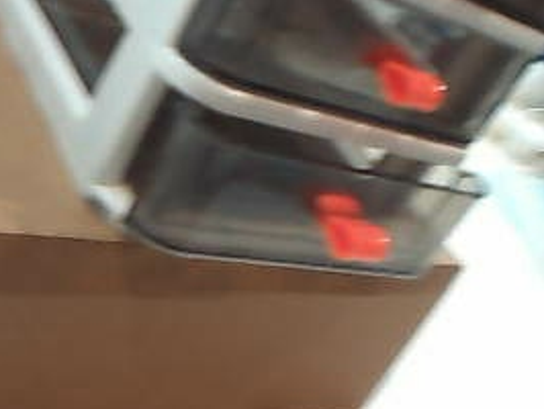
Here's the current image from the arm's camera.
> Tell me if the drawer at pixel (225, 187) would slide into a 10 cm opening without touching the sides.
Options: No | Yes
Yes
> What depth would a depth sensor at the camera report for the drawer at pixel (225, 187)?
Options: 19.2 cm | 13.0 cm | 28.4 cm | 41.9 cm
28.4 cm
